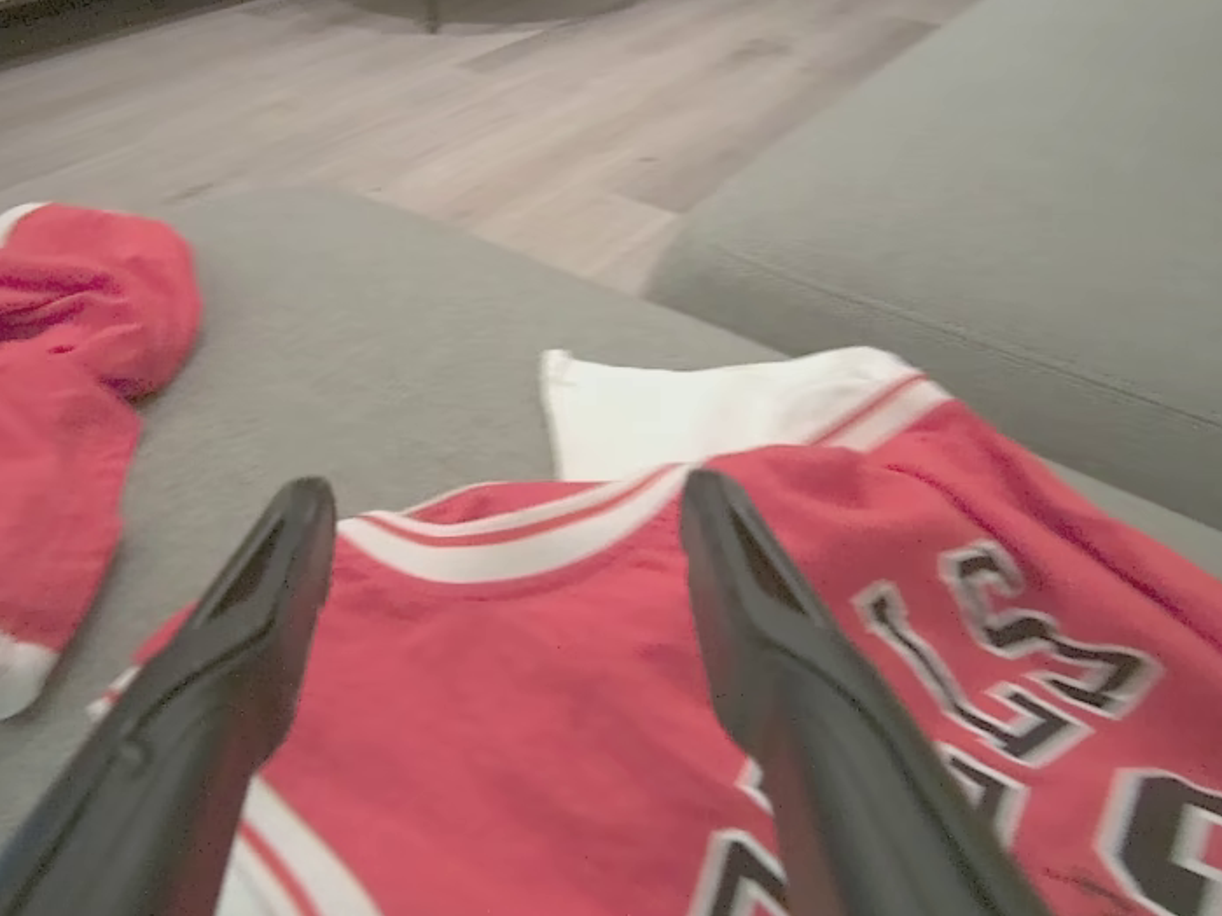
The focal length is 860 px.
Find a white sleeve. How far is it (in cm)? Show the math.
Position in the image: (637, 418)
Opposite edges: (546, 415), (855, 413)
Size in pixels = sqrt((855 - 546)^2 + (415 - 413)^2) = 309 px
Physical size: about 11.0 cm
Depth = focal length * physical size / size in pixels = 860 * 11.0 / 309 = 30.6 cm
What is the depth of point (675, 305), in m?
0.553
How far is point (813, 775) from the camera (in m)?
0.072
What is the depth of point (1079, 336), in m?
0.433
